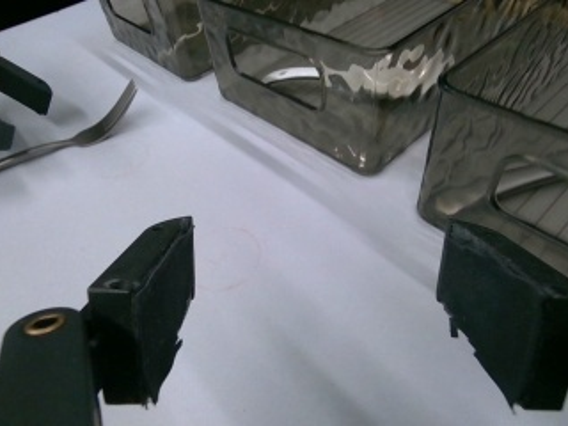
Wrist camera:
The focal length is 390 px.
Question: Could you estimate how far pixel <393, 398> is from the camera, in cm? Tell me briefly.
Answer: The depth of pixel <393, 398> is 14.7 cm.

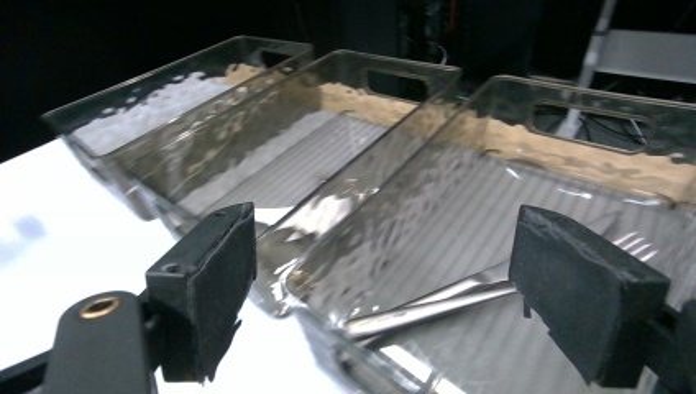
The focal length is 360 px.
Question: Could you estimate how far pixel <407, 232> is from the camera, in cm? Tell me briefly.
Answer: The depth of pixel <407, 232> is 27.1 cm.

